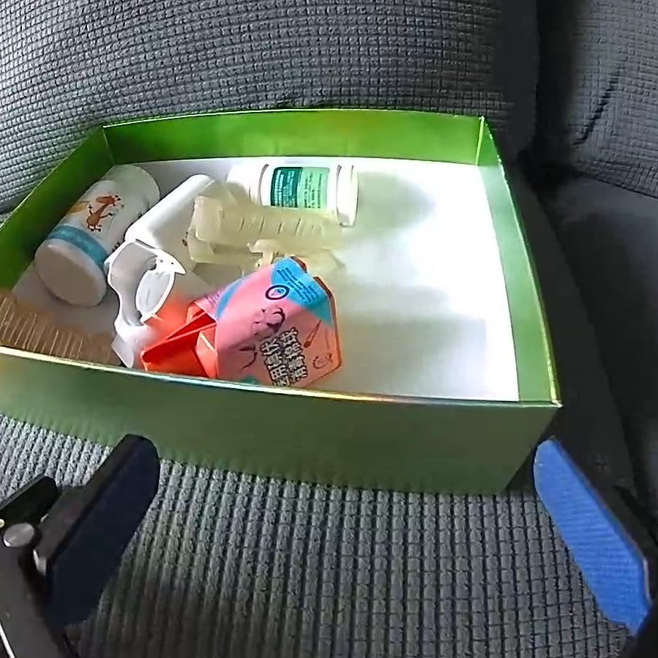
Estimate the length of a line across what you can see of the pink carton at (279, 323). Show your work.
True span ≈ 5.6 cm
Edge pixels: (198, 335), (335, 316)
Span in the image = √((335 − 198)² + (335 − 316)²) = 138 px
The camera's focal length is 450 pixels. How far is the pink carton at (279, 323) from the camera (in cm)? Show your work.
Depth = focal length × true span / span in the image = 450 × 5.6 / 138 = 18.3 cm
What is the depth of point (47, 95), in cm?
25.1
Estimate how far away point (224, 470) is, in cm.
18.2
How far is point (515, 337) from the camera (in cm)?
17.2
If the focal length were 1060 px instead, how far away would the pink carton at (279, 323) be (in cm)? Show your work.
Depth = focal length × true span / span in the image = 1060 × 5.6 / 138 = 43.0 cm
